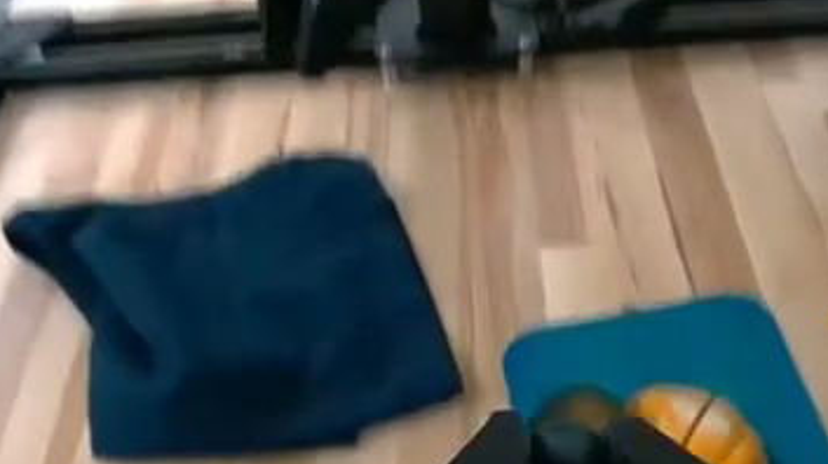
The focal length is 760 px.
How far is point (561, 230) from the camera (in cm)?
50.3
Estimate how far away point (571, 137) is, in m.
0.559
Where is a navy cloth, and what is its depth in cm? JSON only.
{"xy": [247, 287], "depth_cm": 46.5}
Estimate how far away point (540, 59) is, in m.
0.615
